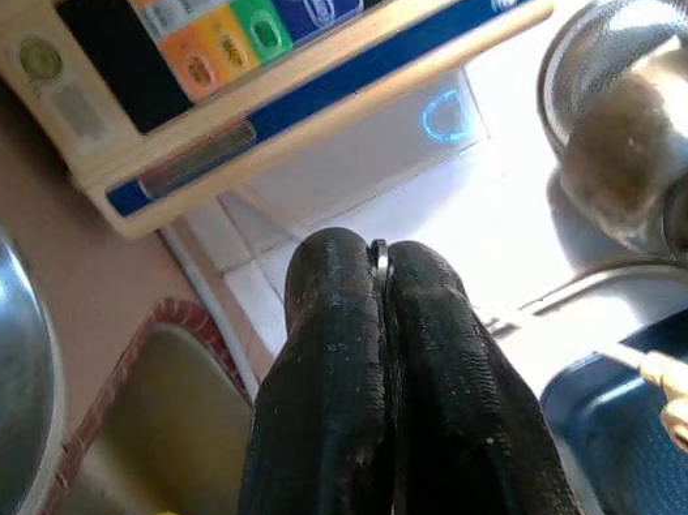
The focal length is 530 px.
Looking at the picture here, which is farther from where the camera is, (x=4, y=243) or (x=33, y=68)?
(x=33, y=68)

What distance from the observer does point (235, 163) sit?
0.28 metres

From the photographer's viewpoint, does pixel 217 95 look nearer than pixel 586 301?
Yes

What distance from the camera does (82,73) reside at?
0.831 ft

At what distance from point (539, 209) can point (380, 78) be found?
0.29 m

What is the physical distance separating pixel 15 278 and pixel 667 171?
0.40m

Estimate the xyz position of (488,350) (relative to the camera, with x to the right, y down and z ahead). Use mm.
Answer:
(18, 12, 68)

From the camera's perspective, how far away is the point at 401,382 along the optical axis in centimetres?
6.7

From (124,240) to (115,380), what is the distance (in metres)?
0.11

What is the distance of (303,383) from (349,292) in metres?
0.02

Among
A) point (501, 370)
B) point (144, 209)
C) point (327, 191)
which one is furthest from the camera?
point (327, 191)

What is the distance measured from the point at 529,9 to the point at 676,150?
0.17m

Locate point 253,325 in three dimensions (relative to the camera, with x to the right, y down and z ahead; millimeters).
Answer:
(-89, 66, 517)

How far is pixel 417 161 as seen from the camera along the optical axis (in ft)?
1.56

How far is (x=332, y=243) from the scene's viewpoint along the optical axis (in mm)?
93

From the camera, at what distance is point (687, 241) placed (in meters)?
0.40

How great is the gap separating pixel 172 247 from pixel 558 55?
358 millimetres

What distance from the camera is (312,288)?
0.08 m

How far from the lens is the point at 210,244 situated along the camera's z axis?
480 mm

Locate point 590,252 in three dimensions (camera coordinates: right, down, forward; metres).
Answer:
(0.243, -0.005, 0.520)

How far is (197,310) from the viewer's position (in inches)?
16.17

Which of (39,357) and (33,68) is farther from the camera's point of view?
(33,68)

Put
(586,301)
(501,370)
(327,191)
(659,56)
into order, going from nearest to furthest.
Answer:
(501,370), (659,56), (327,191), (586,301)
